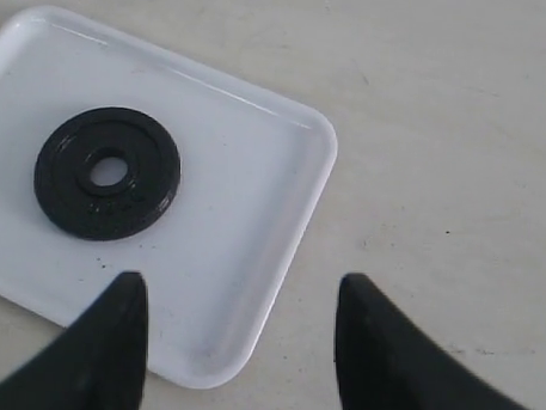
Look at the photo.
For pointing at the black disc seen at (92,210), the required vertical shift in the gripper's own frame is down.
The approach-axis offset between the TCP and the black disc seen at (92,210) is 22.6 centimetres.
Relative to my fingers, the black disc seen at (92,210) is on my left.
